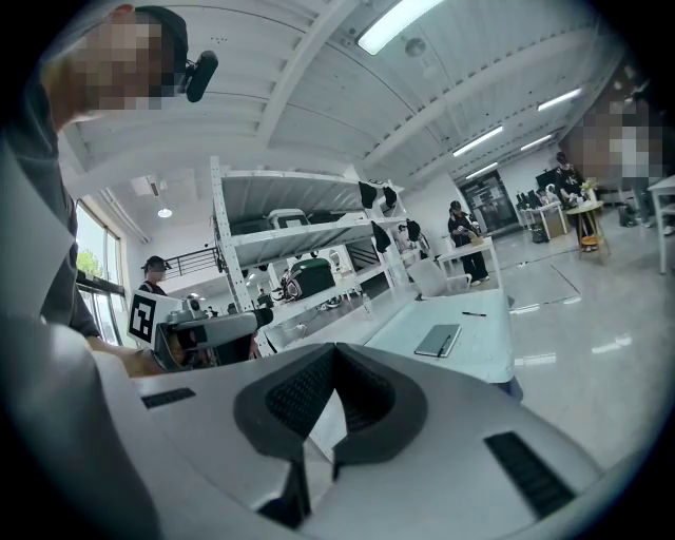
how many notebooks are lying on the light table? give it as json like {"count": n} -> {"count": 1}
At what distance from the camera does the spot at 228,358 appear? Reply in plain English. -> Roughly 16.3 cm from the viewpoint.
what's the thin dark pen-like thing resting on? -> the pale table
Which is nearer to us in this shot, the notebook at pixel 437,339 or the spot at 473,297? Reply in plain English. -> The notebook at pixel 437,339 is closest.
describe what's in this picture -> a fisheye view over a gripper's grey and black jaws in a bright white workshop, with a person in a cap close by on the left, metal shelves, a light table and several people in the background.
